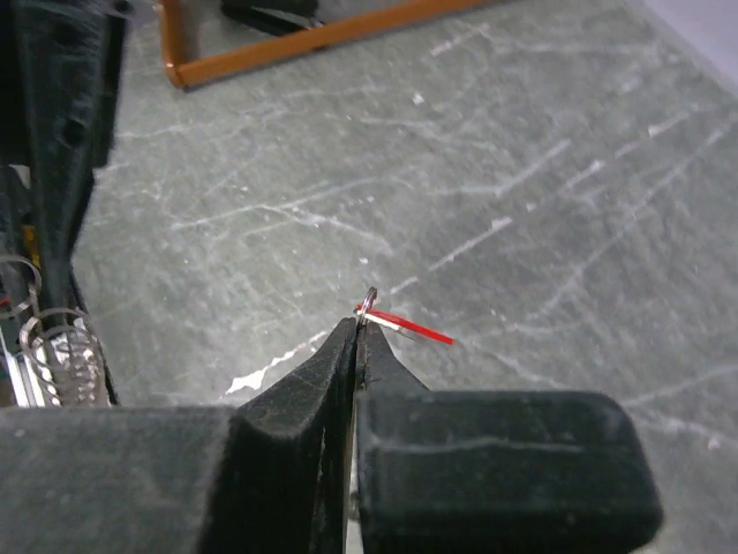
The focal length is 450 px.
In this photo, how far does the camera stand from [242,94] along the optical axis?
0.550 meters

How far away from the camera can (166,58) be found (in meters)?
0.530

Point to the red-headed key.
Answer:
(406, 327)

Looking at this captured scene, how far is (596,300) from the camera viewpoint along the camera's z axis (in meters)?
0.423

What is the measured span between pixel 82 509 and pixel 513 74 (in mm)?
567

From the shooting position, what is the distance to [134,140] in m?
0.548

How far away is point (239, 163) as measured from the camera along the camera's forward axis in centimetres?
51.9

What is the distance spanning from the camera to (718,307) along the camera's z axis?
407 mm

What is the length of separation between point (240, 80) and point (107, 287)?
29.1 cm

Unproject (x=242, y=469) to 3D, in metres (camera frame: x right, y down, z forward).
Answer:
(-0.011, 0.016, 0.037)

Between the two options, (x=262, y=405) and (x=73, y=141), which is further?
(x=73, y=141)

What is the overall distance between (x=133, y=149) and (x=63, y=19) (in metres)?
0.470

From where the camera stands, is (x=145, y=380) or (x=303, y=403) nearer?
(x=303, y=403)

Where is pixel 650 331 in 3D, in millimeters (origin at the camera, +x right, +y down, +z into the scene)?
(248, 53, 408)

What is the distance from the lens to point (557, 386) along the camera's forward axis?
0.403 metres

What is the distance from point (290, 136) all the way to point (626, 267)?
1.253 ft

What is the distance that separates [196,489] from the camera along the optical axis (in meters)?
0.030

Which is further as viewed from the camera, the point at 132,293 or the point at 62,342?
the point at 132,293
